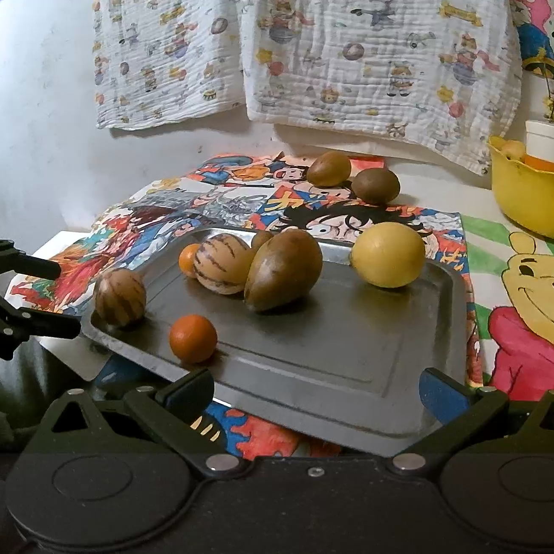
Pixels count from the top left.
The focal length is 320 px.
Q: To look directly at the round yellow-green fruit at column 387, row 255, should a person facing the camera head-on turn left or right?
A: left
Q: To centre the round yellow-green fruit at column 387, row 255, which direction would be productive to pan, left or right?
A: right
